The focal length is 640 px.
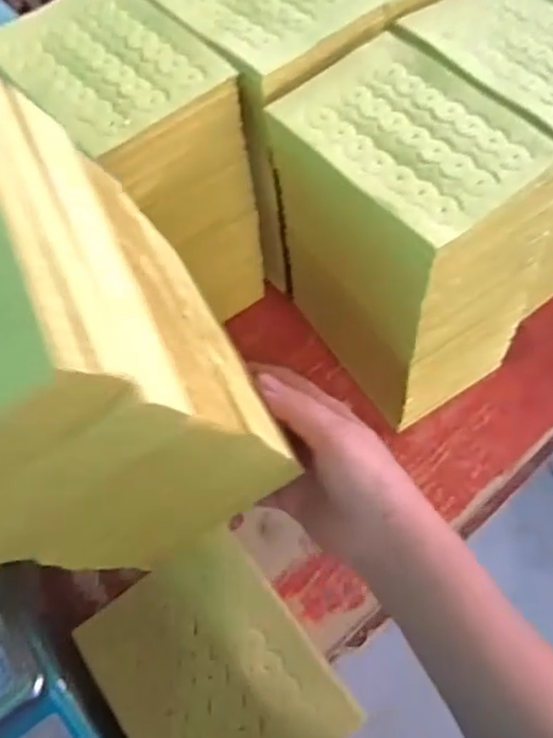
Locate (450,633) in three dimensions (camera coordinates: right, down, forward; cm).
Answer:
(9.6, 14.5, 35.2)

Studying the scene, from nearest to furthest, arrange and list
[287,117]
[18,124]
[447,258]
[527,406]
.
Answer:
[18,124] → [447,258] → [287,117] → [527,406]

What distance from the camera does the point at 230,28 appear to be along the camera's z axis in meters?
0.442

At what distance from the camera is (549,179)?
37.5cm

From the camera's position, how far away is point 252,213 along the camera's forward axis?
1.684ft

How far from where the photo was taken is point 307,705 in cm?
41.1

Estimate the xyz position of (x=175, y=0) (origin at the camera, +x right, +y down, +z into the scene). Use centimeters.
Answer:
(-7.3, -27.0, 46.0)

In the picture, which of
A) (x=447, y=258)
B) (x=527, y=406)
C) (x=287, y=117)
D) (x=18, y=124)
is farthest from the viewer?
(x=527, y=406)

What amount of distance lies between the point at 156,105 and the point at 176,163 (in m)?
0.042

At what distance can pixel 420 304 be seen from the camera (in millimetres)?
390

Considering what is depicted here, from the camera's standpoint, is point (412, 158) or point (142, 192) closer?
point (412, 158)

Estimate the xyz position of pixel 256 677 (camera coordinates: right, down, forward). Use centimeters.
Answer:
(-1.2, 19.7, 41.8)

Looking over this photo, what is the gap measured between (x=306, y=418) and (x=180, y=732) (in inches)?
8.47

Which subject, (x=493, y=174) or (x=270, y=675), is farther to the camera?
(x=270, y=675)

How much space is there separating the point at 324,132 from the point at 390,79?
6.7cm

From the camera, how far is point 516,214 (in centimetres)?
38.0

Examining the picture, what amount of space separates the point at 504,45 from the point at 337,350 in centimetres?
27.1

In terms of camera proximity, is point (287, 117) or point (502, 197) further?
point (287, 117)

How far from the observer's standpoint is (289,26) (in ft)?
1.434

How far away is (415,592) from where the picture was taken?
36.0 cm

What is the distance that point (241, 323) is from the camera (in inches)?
22.84

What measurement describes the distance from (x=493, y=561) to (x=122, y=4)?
1186 millimetres

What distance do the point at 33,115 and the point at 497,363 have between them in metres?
0.413
